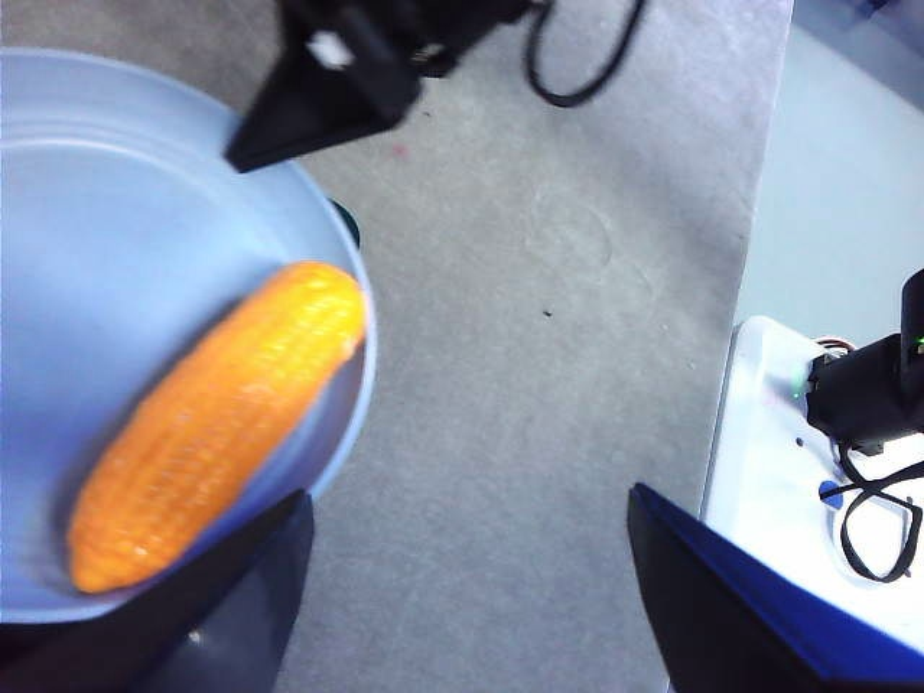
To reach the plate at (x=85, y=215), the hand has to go left.
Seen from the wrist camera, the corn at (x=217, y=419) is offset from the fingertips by 93 mm to the left.
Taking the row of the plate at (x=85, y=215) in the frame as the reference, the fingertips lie below it.
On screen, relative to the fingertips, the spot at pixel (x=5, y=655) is lower.
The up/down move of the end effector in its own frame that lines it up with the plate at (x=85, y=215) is 27 mm up.
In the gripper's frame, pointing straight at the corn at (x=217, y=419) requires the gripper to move down.
